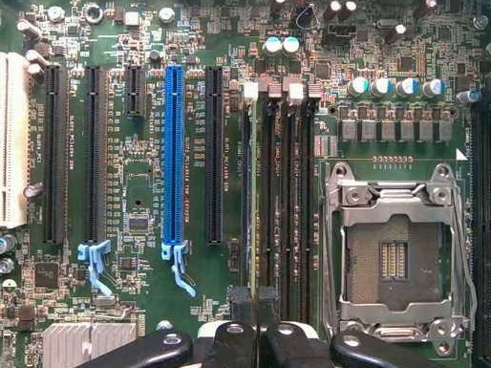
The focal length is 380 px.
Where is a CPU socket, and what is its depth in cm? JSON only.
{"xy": [394, 252], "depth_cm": 20.0}
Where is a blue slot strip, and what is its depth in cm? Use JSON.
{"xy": [174, 158], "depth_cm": 19.3}
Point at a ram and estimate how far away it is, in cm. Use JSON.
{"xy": [253, 206], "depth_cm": 19.5}
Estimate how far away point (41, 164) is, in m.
0.198
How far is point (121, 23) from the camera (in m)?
0.201
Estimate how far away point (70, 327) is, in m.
0.191
